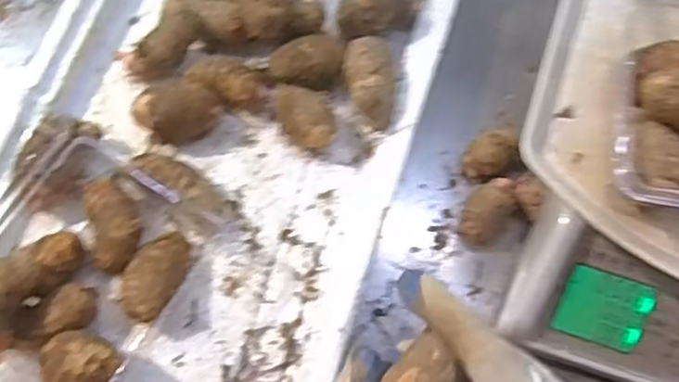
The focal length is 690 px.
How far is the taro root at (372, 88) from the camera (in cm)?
53.3
